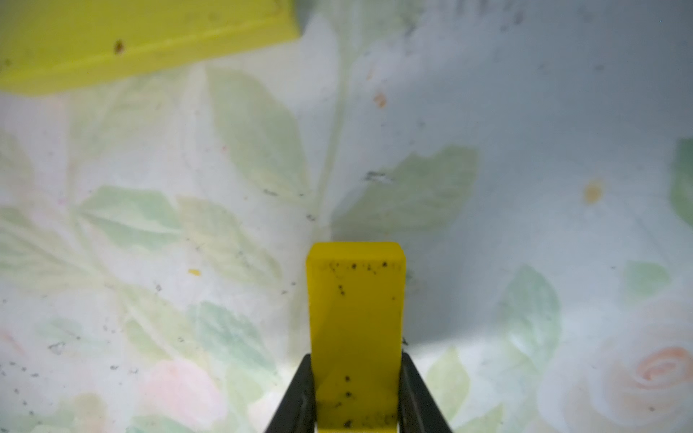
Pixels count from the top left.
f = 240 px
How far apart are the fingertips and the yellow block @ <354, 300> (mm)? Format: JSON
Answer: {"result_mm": 34}
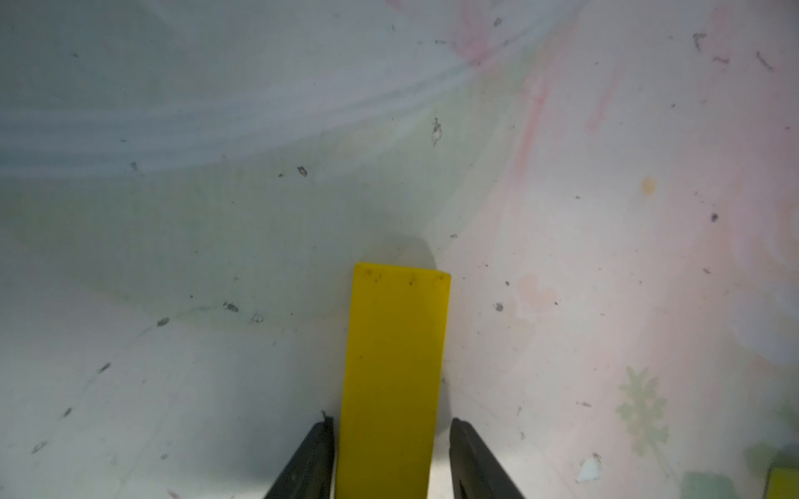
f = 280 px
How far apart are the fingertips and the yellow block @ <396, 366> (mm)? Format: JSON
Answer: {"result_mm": 27}
